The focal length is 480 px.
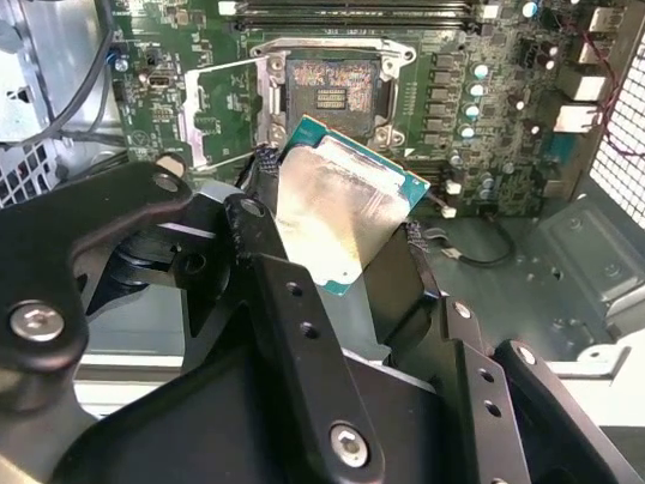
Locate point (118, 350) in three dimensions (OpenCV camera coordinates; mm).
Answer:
(-106, 56, 240)

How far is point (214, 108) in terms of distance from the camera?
0.31 metres

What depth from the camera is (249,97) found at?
31.0 cm

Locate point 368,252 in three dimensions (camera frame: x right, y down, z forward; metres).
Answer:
(0.015, 0.003, 0.155)

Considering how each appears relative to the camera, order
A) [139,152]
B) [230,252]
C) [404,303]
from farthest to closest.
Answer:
[139,152] > [404,303] > [230,252]

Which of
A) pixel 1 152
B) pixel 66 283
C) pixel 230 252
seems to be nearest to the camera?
pixel 66 283

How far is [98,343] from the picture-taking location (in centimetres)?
24.4

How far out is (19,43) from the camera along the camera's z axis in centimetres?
22.3

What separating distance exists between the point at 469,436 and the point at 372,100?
0.865ft

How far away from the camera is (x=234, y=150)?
1.087 ft

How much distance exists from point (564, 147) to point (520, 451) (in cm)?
29.4

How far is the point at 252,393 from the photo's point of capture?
7.1cm

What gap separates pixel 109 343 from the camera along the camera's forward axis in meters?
0.24

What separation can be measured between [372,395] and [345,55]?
0.26 meters

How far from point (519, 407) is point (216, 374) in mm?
70

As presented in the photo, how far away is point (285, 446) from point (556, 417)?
0.209 ft

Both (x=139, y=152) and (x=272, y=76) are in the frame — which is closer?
(x=272, y=76)

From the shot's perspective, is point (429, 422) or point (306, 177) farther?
point (306, 177)

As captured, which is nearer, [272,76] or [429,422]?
[429,422]

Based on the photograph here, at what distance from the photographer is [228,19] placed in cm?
27.8

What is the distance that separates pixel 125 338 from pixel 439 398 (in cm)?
20.3

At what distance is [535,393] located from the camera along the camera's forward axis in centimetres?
10.3

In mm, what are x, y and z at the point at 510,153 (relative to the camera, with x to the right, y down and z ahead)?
(131, -62, 338)
